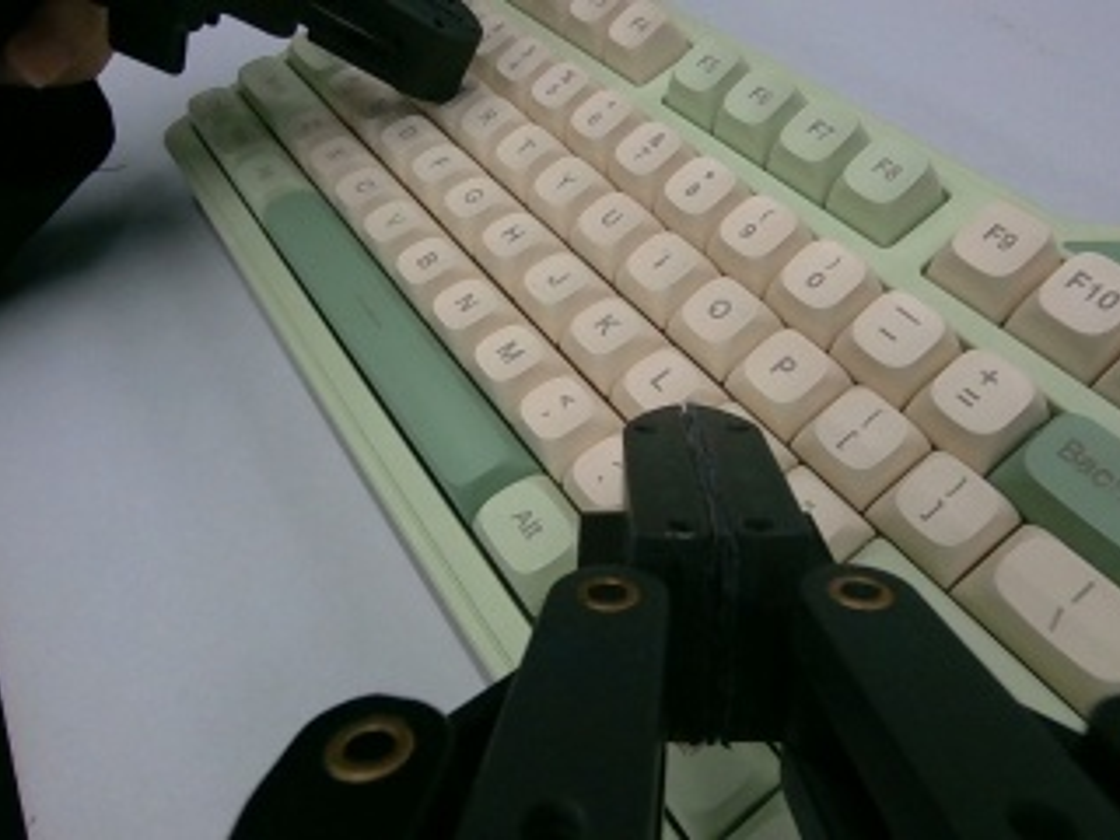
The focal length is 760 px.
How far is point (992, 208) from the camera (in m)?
0.145
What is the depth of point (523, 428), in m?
0.152
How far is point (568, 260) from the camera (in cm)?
17.2
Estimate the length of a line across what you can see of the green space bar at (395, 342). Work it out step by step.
Physical size ≈ 1.8 cm
Edges: (357, 370), (422, 324)
Apparent size = √((422 - 357)² + (370 - 324)²) = 80 px
